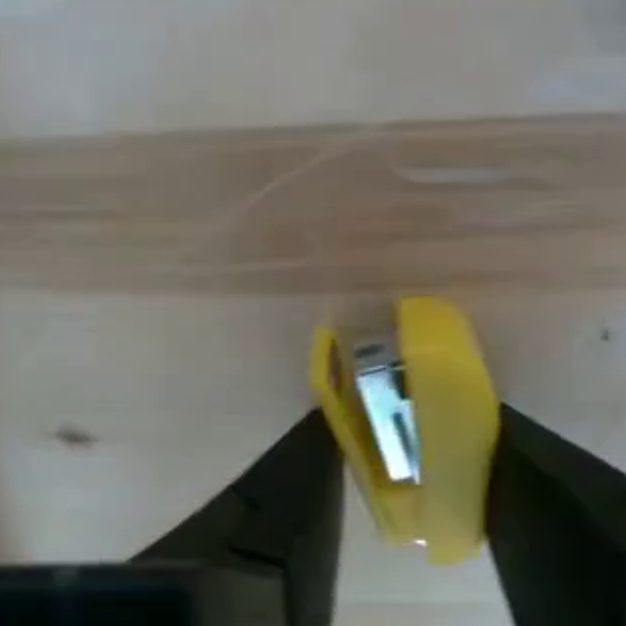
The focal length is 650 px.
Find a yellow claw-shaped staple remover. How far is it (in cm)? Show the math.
Pixel: (402, 388)
Endpoints: (385, 338), (464, 559)
Apparent size = √((464 - 385)² + (559 - 338)²) = 235 px
True size ≈ 3.4 cm
Depth = focal length · true size / apparent size = 650 · 3.4 / 235 = 9.4 cm
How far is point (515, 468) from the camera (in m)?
0.08
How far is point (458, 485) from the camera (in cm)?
8.9
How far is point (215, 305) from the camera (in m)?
0.10
